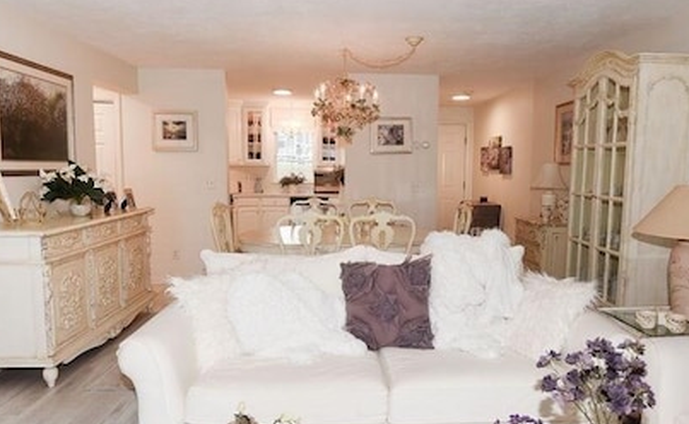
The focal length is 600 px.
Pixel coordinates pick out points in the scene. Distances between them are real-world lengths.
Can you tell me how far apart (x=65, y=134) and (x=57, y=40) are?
2.38 feet

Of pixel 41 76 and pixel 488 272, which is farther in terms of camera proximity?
pixel 41 76

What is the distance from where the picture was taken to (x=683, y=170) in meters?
3.76

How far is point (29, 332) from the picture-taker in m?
3.70

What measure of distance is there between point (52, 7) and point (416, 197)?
14.2 feet

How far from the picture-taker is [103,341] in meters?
4.50

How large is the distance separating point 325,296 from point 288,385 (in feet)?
2.03

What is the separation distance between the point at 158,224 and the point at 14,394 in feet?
11.8

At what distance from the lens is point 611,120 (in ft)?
13.3

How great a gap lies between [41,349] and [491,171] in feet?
23.8

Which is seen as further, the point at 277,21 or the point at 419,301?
the point at 277,21

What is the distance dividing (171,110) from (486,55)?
138 inches

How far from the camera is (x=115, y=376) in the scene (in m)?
3.92

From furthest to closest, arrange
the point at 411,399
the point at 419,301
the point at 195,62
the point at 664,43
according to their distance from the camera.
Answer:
the point at 195,62 → the point at 664,43 → the point at 419,301 → the point at 411,399

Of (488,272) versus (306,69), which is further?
(306,69)

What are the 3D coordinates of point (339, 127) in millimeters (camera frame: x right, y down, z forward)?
(-34, -725, 5293)

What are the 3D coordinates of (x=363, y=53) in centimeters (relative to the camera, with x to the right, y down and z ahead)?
(19, -146, 572)

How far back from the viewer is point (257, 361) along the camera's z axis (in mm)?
2636

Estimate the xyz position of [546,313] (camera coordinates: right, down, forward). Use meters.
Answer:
(0.91, 0.46, 2.62)

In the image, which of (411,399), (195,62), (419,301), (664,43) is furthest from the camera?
(195,62)

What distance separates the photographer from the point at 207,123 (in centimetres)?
694

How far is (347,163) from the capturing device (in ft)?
24.1

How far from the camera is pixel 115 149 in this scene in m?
7.21
